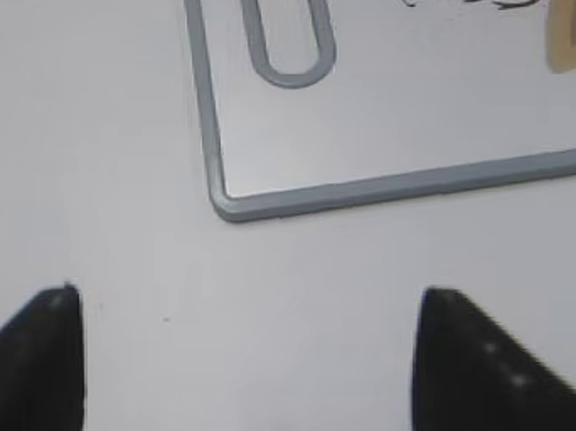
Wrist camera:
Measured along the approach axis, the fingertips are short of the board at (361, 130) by 24.1 centimeters.
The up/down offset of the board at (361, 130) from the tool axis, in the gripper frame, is 5.6 centimeters down.
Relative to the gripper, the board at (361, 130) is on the right.
